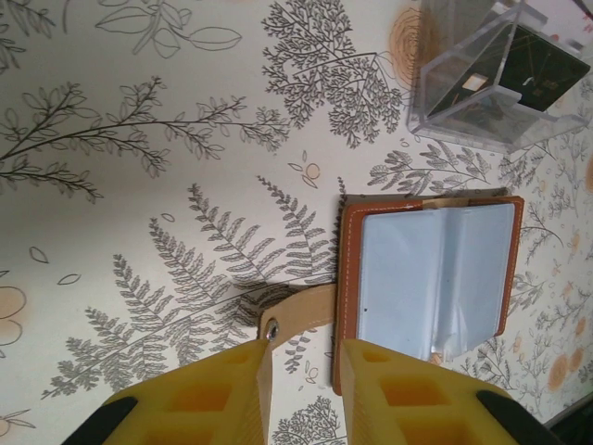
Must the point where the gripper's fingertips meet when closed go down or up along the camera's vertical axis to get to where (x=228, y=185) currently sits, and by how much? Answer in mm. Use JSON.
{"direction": "up", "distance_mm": 50}

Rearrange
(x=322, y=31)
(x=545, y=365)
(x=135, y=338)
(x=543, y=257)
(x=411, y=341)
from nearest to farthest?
1. (x=135, y=338)
2. (x=322, y=31)
3. (x=411, y=341)
4. (x=543, y=257)
5. (x=545, y=365)

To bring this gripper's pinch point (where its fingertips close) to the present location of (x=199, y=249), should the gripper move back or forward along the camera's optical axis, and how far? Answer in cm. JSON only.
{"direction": "forward", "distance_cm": 5.3}

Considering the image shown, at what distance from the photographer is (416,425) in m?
0.057

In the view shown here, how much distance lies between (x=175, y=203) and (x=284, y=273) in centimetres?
6.0

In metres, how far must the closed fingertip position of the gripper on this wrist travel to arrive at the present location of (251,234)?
0.074

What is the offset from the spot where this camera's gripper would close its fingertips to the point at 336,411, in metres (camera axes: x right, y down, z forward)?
(0.019, 0.072, 0.110)

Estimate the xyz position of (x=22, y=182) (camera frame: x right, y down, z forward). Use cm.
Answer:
(-8.7, -1.3, 11.2)

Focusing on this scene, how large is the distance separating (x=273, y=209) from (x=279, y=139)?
0.031m

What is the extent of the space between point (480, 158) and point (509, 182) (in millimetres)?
42

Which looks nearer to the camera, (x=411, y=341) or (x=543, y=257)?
(x=411, y=341)

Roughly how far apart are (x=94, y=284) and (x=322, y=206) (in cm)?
10.2

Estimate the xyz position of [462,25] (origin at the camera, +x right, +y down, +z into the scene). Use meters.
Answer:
(0.079, -0.096, 0.173)

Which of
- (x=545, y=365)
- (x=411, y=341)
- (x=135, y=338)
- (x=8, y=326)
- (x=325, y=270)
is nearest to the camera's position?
(x=8, y=326)

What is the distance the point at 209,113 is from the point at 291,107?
37 mm

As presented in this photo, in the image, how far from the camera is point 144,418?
0.189ft

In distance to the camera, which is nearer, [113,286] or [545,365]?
[113,286]

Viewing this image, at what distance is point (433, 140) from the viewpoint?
209 mm

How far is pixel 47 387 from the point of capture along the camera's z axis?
0.125 m

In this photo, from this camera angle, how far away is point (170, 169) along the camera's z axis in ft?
0.444

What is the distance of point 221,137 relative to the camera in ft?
0.471

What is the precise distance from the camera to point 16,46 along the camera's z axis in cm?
10.7

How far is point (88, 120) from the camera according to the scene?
119 mm

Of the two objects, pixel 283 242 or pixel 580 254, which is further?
pixel 580 254

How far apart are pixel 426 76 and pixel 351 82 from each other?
4.6 centimetres

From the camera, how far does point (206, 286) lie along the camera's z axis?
150 millimetres

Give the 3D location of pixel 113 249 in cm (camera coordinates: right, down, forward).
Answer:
(-6.7, 1.0, 12.9)
